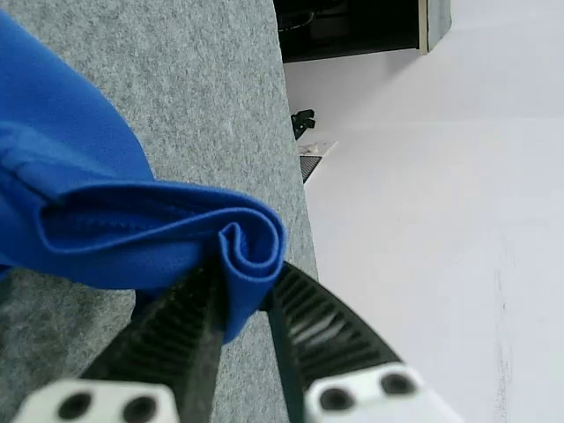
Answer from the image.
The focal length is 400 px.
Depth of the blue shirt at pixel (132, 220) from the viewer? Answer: Approx. 12.6 cm.
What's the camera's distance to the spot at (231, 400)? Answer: Approx. 35.2 cm.
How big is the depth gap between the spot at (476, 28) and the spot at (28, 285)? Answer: Approx. 128.6 cm.
